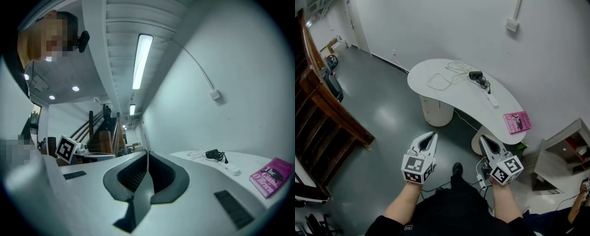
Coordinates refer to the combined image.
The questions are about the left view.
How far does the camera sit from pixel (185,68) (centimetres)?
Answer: 82
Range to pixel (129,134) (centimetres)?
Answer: 516
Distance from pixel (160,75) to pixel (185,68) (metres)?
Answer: 0.79
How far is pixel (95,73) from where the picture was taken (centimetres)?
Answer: 184
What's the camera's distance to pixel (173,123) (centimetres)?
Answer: 131
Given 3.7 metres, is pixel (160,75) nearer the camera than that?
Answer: yes
